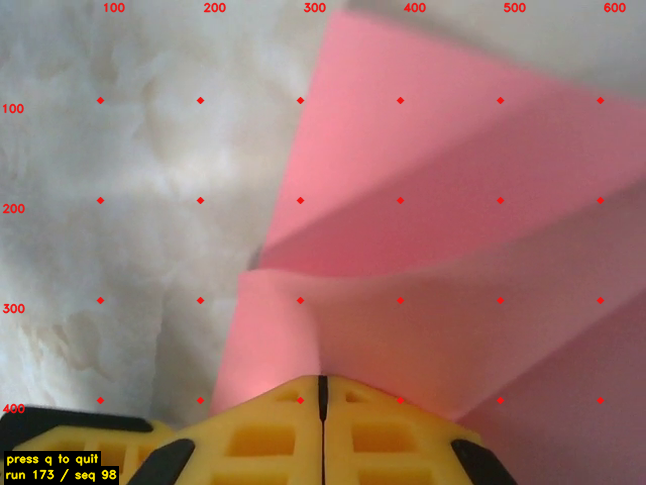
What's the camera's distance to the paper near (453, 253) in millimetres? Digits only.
73
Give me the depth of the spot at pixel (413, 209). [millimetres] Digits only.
76
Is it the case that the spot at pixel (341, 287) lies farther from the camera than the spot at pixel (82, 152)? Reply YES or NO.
NO
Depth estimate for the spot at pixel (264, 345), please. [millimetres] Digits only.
104
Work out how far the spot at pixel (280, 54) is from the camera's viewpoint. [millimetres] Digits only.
85
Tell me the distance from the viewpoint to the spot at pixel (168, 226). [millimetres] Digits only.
117
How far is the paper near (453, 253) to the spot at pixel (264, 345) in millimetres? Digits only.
56
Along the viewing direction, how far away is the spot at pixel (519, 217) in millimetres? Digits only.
66
